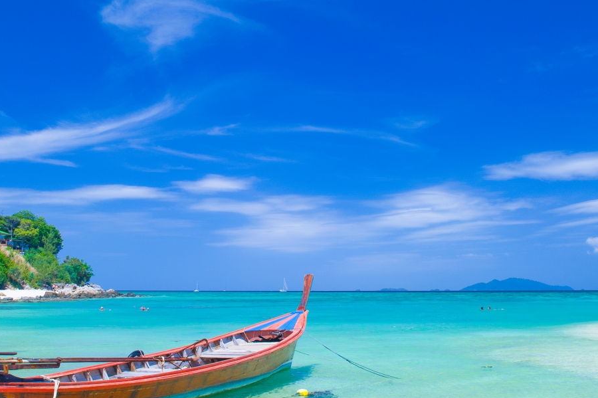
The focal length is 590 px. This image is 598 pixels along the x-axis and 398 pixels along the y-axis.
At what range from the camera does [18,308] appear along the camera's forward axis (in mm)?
56845

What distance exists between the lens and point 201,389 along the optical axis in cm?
1284

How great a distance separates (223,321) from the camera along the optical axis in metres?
45.6

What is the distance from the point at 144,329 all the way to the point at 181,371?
966 inches

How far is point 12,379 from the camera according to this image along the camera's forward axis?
33.0 ft

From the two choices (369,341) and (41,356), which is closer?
(41,356)

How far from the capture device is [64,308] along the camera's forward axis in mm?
61553

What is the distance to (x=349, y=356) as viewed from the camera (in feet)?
71.6

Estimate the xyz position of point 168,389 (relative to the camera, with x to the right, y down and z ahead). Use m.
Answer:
(-2.61, 3.75, 11.86)

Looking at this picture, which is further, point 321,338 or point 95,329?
point 95,329

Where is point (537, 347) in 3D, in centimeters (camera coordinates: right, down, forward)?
(938, 583, 2455)

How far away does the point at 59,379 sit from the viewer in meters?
11.0

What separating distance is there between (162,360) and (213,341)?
3050mm

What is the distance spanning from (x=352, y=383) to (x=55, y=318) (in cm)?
3428

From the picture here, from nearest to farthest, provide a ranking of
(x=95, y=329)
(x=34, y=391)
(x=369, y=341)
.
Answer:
(x=34, y=391) → (x=369, y=341) → (x=95, y=329)

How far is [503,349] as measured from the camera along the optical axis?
2402cm

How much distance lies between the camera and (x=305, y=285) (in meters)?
21.1

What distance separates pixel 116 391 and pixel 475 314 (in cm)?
4595

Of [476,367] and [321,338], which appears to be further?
[321,338]

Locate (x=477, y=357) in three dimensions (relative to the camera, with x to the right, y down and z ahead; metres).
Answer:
(6.12, 5.46, 21.33)

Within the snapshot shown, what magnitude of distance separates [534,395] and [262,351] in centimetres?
645

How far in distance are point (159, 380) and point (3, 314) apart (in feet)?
134

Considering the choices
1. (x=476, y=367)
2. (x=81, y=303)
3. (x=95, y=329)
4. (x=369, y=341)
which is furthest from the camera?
(x=81, y=303)
